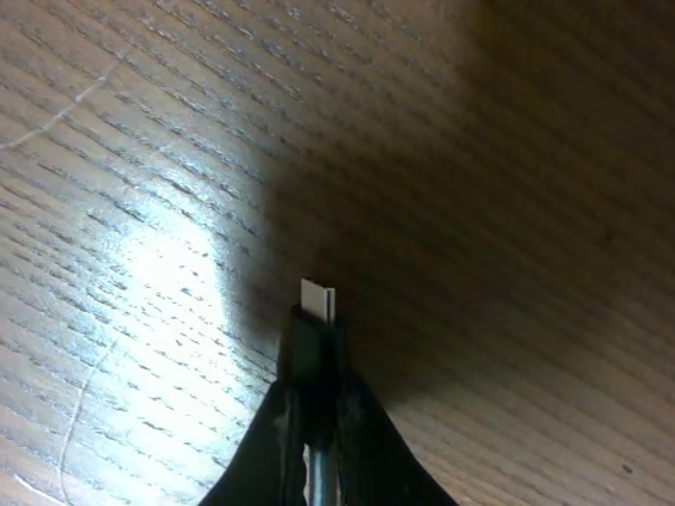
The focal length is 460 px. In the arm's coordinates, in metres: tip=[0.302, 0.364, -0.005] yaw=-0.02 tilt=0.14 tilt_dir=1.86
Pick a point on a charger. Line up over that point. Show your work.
Charger: pixel (312, 338)
Spot straight below the gripper: (305, 406)
Offset right in the image ≈ 0.002 m
Offset up in the image ≈ 0.019 m
Image right, in the arm's axes = (cos(yaw), sin(yaw)) = (cos(-0.02), sin(-0.02)) = (1.000, -0.020)
Image up, in the arm's axes = (-sin(yaw), cos(yaw)) = (0.020, 1.000)
Move = offset right * image right + offset up * image up = 0.002 * (1.000, -0.020) + 0.019 * (0.020, 1.000) = (0.002, 0.019) m
New position = tip + move = (0.302, 0.364) + (0.002, 0.019) = (0.304, 0.383) m
Distance to move = sqrt(0.002^2 + 0.019^2) = 0.019 m
Lined up to begin with (within 0.02 m)? 0.019 < 0.02, so yes
